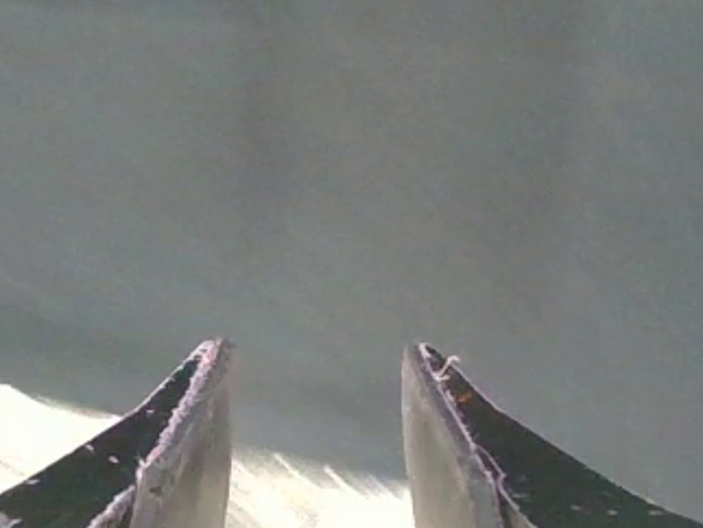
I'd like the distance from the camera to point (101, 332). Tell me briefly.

From the lens, point (101, 332) is about 0.265 m away.

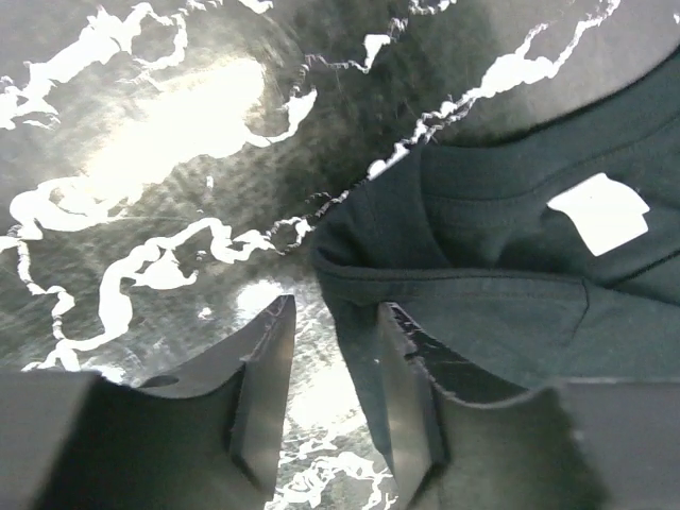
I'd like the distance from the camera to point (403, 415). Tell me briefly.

From the lens, point (403, 415) is about 0.094 m away.

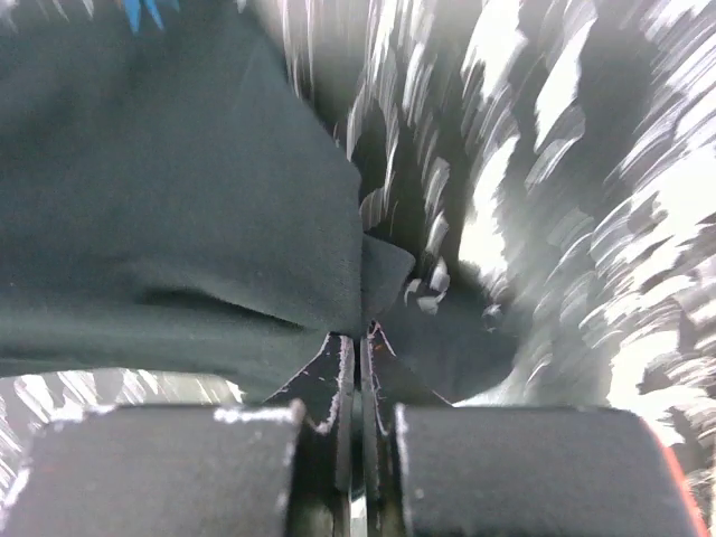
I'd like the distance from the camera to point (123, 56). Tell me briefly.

From the lens, point (123, 56) is about 0.288 m away.

